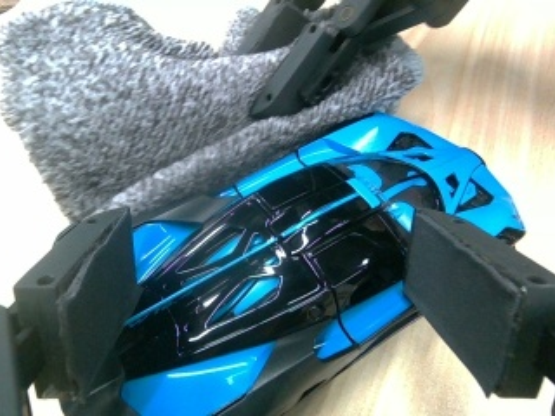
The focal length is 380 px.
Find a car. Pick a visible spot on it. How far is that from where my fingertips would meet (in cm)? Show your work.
Where the fingertips would meet: at (266, 233), depth ≈ 11.4 cm
Car: at (271, 259), depth ≈ 9.5 cm
Ahead = object depth − fingertip depth = 9.5 − 11.4 = -1.9 cm
Right of the fingertips ≈ 0.0 cm
Down from the fingertips ≈ 0.5 cm
Distance = √(ahead² + right² + down²) = √((-1.9)² + 0.0² + 0.5²) = 2.0 cm
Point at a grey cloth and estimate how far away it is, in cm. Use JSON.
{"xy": [127, 99], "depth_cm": 11.7}
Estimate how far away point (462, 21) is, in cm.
21.8
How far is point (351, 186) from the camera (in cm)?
10.5
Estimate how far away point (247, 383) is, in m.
0.083
